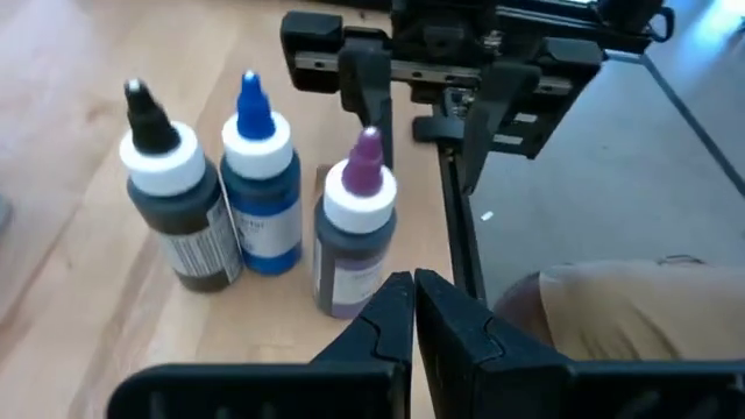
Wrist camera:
**Question:** Does the upright purple-tipped bottle appear on the right-hand side relative to the gripper?
(A) No (B) Yes
**Answer:** (A) No

**Question:** Up or down, and how much, to bring the fingers in line with the upright purple-tipped bottle in the wrist camera picture, in centimetres?
**Answer:** Up 0.5cm

**Question:** how far ahead of the gripper tips is the upright purple-tipped bottle along its axis
(A) 2.0cm (B) 3.2cm (C) 1.3cm
**Answer:** (B) 3.2cm

